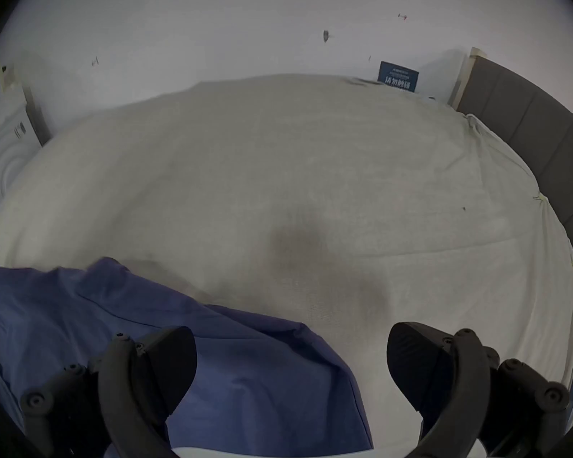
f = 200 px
Relative to the camera, the spot at pixel (x=172, y=134) sits at a depth of 32.4cm.
Looking at the spot at pixel (x=182, y=177) and the spot at pixel (x=394, y=137), the camera sits closer to the spot at pixel (x=182, y=177).
Measured from the camera, the closer of the spot at pixel (x=244, y=202) and the spot at pixel (x=144, y=100) is the spot at pixel (x=244, y=202).
In the comparison between the spot at pixel (x=403, y=346) and the spot at pixel (x=348, y=207), the closer to the camera is the spot at pixel (x=403, y=346).
